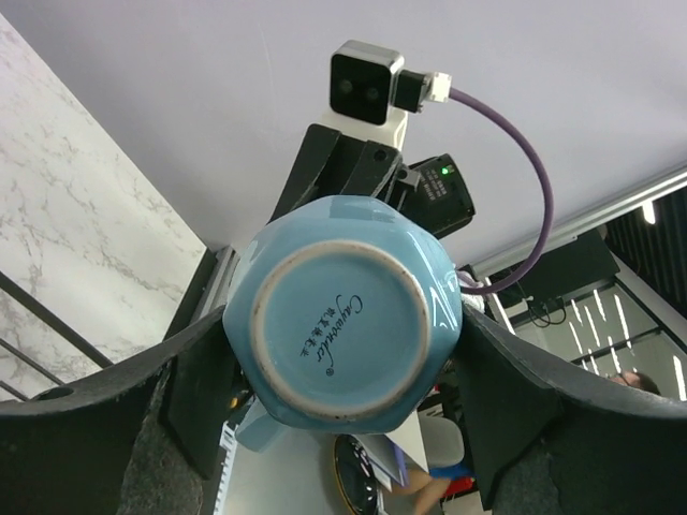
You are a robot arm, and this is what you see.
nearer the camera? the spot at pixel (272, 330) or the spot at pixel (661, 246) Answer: the spot at pixel (272, 330)
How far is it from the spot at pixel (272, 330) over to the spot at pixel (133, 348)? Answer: 45.1 centimetres
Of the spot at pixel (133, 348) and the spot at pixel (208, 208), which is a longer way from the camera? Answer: the spot at pixel (208, 208)
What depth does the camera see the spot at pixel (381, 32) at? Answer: 63.2 centimetres
